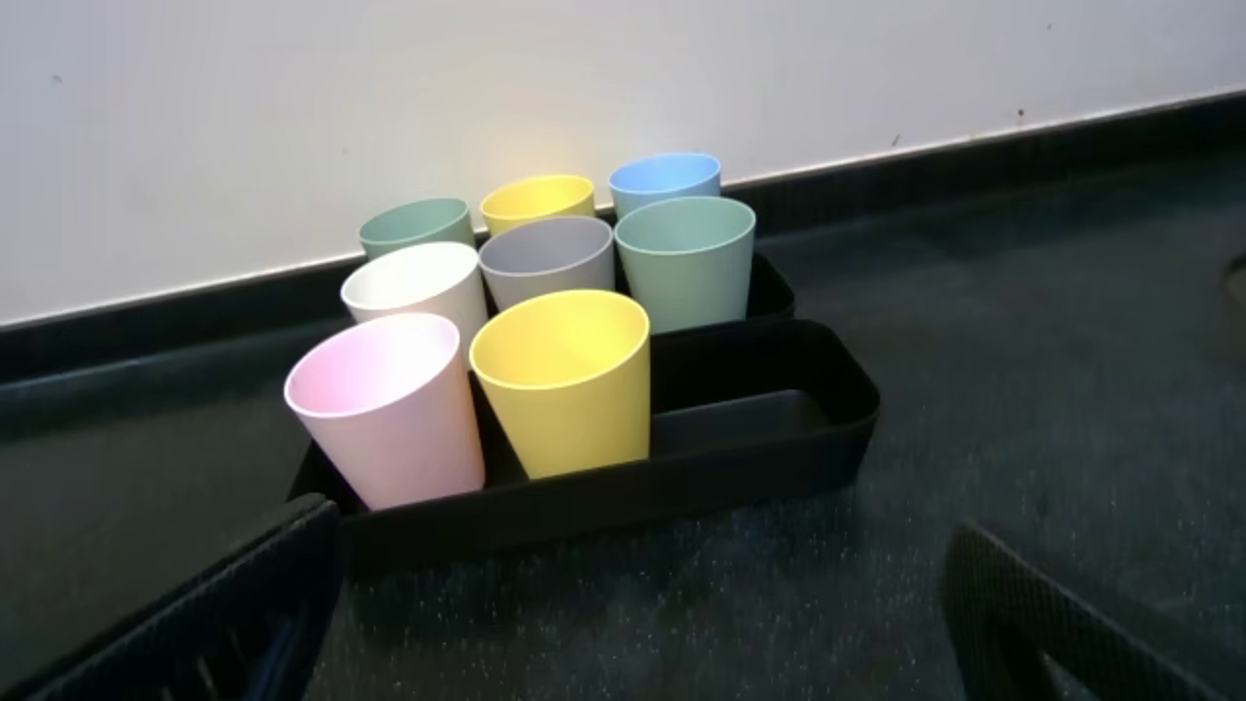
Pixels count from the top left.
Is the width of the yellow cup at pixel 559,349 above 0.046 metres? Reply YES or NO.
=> YES
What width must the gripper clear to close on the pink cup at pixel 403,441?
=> 0.064 metres
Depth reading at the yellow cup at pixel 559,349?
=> 0.293 metres
